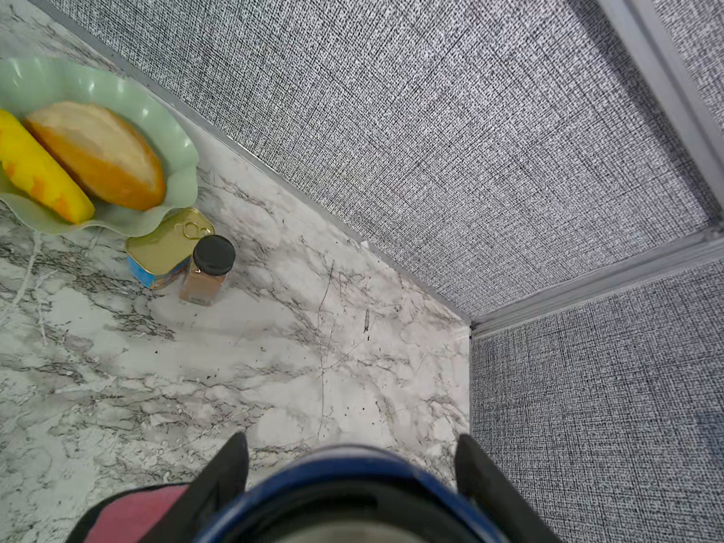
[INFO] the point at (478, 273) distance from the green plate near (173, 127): 62.1 cm
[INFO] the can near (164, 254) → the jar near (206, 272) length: 7.1 cm
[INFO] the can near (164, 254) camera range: 34.4 cm
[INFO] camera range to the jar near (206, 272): 31.9 cm
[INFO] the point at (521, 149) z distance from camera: 48.8 cm
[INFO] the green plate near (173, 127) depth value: 40.5 cm
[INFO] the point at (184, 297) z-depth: 36.4 cm
